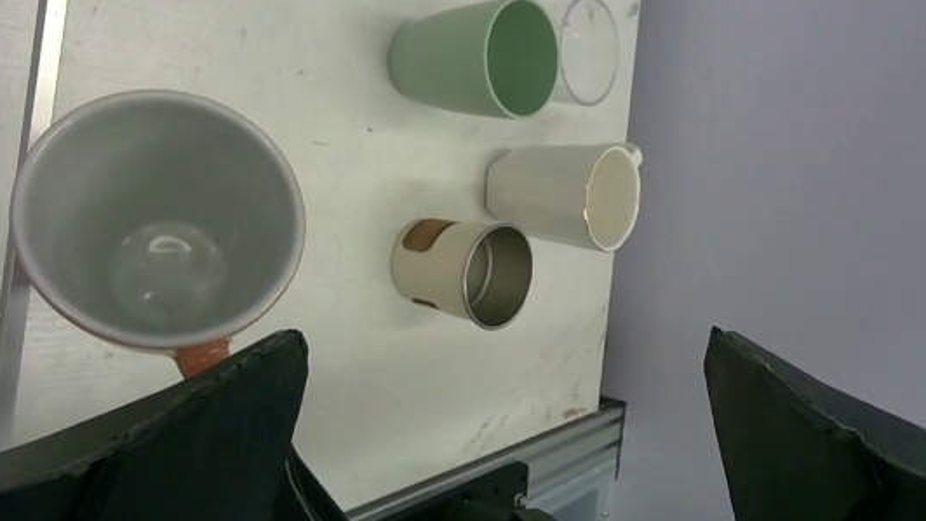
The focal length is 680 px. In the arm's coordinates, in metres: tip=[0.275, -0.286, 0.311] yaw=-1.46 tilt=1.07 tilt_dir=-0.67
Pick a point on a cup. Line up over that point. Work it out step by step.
Cup: pixel (161, 209)
Going straight down, the gripper lands at: (20, 249)
Gap right in the picture ≈ -0.020 m (measured in the arm's xy plane; from this camera angle, the point appears right of the landing spot)
Gap up in the picture ≈ 0.031 m
Picture right, in the arm's axes = (cos(yaw), sin(yaw)) = (cos(-1.46), sin(-1.46)) = (0.111, -0.994)
Picture up, in the arm's axes = (-sin(yaw), cos(yaw)) = (0.994, 0.111)
Move = gap right × picture right + gap up × picture up = -0.020 × (0.111, -0.994) + 0.031 × (0.994, 0.111) = (0.029, 0.023) m
Goal = tip + move = (0.275, -0.286) + (0.029, 0.023) = (0.304, -0.263) m
Length of the move = √(0.029² + 0.023²) = 0.037 m
Already lined up (within 0.02 m)? 0.037 ≥ 0.02, so no
